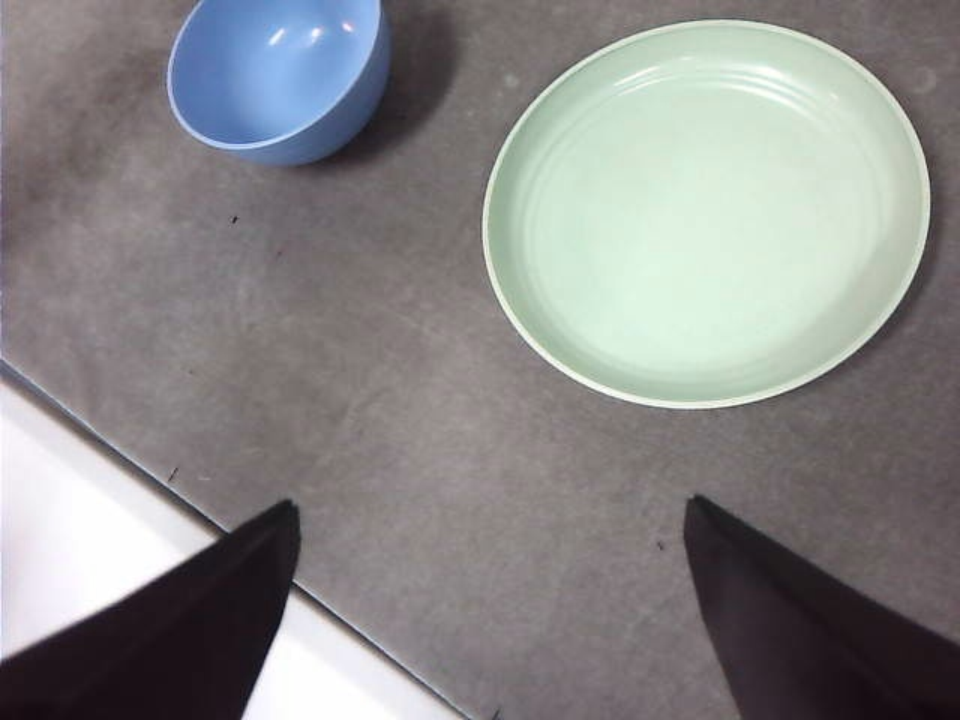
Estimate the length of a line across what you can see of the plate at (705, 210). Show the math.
Real size ≈ 20.1 cm
Edges: (483, 214), (929, 214)
Size in the image = 929 - 483 = 446 px
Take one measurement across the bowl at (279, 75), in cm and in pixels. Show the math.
Real size ≈ 12.8 cm
Edges: (165, 83), (386, 83)
Size in the image = 386 - 165 = 221 px
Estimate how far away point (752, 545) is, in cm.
10.1
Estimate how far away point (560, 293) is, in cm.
34.7
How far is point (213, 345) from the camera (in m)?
0.40
